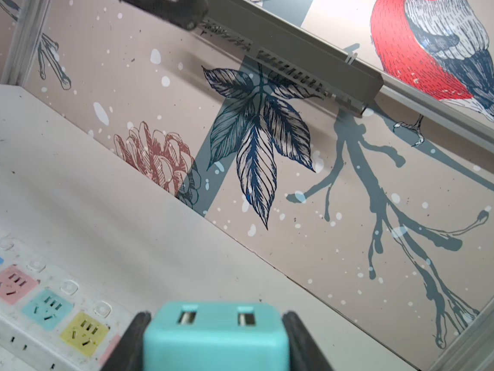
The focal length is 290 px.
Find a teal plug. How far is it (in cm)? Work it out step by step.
Pixel: (216, 348)
Edge pixels: (143, 362), (289, 362)
Size in the image = 289 - 143 = 146 px
Physical size ~ 3.8 cm
Distance = focal length * physical size / size in the image = 290 * 3.8 / 146 = 7.5 cm
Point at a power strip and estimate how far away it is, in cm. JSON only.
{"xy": [61, 325], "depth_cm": 27.0}
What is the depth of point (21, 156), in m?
0.512
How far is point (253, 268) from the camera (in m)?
0.587
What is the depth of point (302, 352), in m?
0.075
